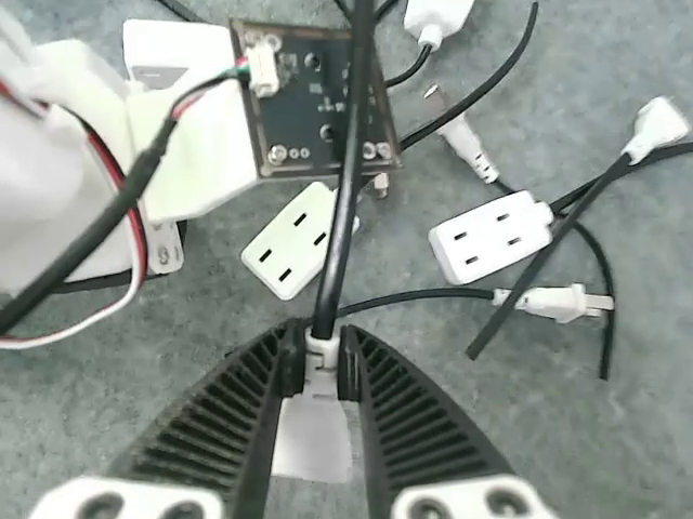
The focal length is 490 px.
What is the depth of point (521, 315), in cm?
23.7
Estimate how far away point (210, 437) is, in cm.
8.8
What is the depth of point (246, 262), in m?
0.212
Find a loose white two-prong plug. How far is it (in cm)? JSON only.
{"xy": [552, 302], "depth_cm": 22.3}
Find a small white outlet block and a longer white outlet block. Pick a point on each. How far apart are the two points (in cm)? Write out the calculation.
Small white outlet block: pixel (298, 241), depth: about 21.1 cm
Longer white outlet block: pixel (494, 239), depth: about 22.0 cm
Offset in the image plane: about 8.7 cm
Depth offset = 22.0 - 21.1 = 0.9 cm
Distance = sqrt(offset in the image plane^2 + depth offset^2) = sqrt(8.7^2 + 0.9^2) = 8.7 cm
